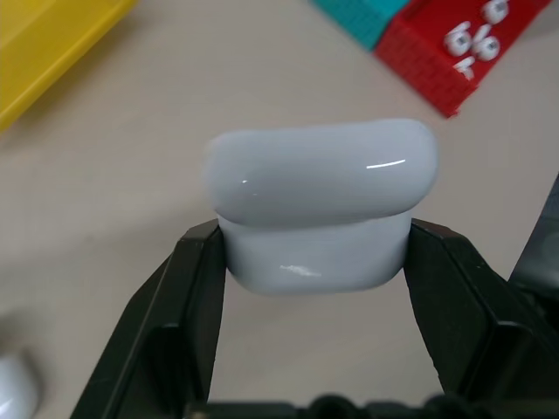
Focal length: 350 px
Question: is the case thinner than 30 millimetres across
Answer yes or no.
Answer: no

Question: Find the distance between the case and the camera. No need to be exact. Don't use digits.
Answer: seventy-four millimetres

